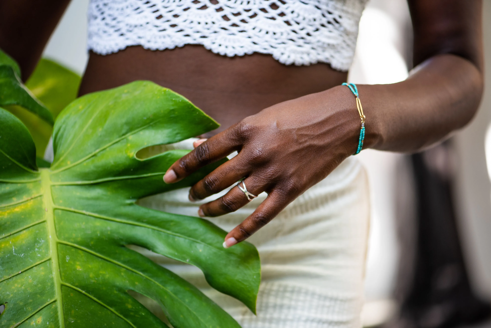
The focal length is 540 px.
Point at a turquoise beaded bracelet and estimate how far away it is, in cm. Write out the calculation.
Position in the image: (360, 113)
Edge pixels: (353, 83), (361, 150)
Size in pixels = √((361 - 353)² + (150 - 83)²) = 67 px
Actual size ≈ 6.0 cm
Depth = focal length × actual size / size in pixels = 540 × 6.0 / 67 = 48.4 cm
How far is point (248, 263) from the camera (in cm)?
45.3
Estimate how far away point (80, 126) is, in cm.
47.4
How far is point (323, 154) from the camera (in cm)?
45.2
